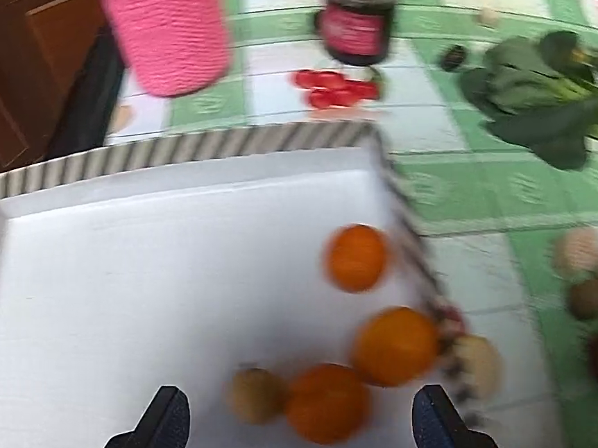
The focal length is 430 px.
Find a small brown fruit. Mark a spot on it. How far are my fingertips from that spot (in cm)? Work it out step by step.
Where the fingertips would meet: pixel (299, 393), depth ≈ 13.1 cm
Small brown fruit: pixel (255, 396), depth ≈ 16.0 cm
Ahead = object depth - fingertip depth = 16.0 - 13.1 = 2.9 cm
Right of the fingertips ≈ -1.7 cm
Down from the fingertips ≈ 0.9 cm
Total distance = √(ahead² + right² + down²) = √(2.9² + (-1.7)² + 0.9²) = 3.5 cm
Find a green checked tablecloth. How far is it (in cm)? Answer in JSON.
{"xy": [494, 188], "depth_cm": 23.5}
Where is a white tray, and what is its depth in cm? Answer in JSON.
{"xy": [182, 202], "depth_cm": 22.2}
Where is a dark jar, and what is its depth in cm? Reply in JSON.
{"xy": [357, 14], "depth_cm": 25.2}
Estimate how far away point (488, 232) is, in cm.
22.1
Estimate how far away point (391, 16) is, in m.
0.258
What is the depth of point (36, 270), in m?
0.199
